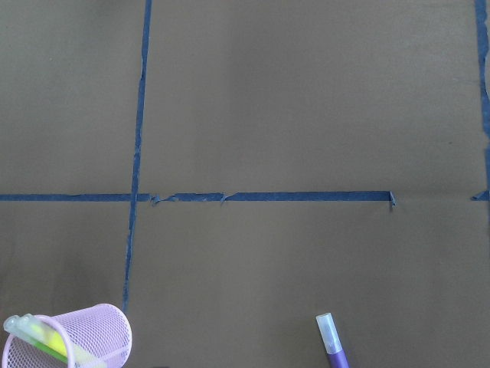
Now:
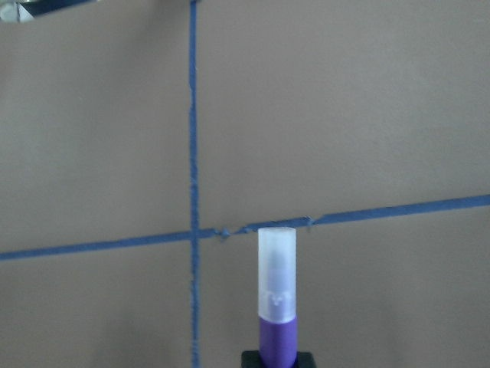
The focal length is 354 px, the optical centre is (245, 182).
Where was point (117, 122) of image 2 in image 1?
[79, 85]
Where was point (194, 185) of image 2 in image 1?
[137, 154]
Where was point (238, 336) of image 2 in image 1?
[158, 282]
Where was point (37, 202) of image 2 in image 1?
[15, 154]
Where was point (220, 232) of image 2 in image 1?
[153, 198]
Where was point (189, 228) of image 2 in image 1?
[130, 191]
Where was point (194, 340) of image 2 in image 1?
[126, 281]
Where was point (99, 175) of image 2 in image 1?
[63, 134]
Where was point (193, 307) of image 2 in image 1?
[127, 256]
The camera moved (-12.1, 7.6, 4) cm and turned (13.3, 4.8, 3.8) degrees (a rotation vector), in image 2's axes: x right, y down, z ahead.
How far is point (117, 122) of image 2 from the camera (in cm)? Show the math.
Match in image 1: (79, 85)
Lens distortion: small
Corrected for the turn = (79, 85) rotated by (-13.3, -4.8, -3.8) degrees = (44, 179)
Disparity in x = 44 - 117 = -73 px
Pixels from centre = 44 - 245 = -201 px
Depth = (focal length * move right - pixels from centre * move ahead) / disparity = (354 * (-12.1) - (-201) * 4) / (-73) = (-4283.4 - (-804)) / (-73) = -3479.4 / (-73) = 47.7 cm
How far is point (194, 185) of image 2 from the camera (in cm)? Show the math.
Match in image 1: (137, 154)
Lens distortion: small
Corrected for the turn = (137, 154) rotated by (-13.3, -4.8, -3.8) degrees = (103, 246)
Disparity in x = 103 - 194 = -91 px
Pixels from centre = 103 - 245 = -142 px
Depth = (focal length * move right - pixels from centre * move ahead) / disparity = (354 * (-12.1) - (-142) * 4) / (-91) = (-4283.4 - (-568)) / (-91) = -3715.4 / (-91) = 40.8 cm
